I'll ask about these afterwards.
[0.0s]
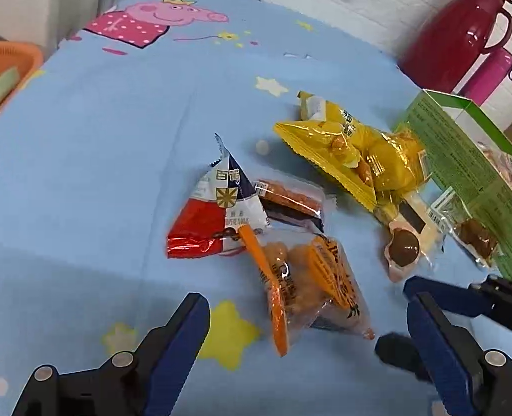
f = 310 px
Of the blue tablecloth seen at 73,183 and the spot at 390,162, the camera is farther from the spot at 390,162.
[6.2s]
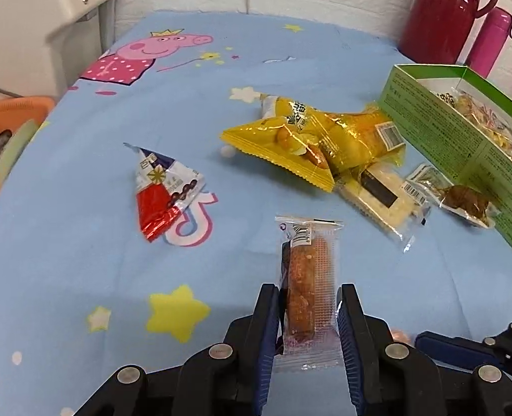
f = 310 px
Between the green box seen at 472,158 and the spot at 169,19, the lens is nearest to the green box seen at 472,158.
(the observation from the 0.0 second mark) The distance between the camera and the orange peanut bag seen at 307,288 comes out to 13.9 cm.
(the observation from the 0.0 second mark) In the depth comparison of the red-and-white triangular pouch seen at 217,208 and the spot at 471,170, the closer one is the red-and-white triangular pouch seen at 217,208.
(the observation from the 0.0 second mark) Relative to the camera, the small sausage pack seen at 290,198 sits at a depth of 19.7 cm.
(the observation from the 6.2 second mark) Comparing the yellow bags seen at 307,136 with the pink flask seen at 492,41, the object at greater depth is the pink flask.
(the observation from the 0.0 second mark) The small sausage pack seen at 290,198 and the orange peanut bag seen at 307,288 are 7.3 cm apart.
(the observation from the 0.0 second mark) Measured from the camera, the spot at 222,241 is 17.3 cm away.
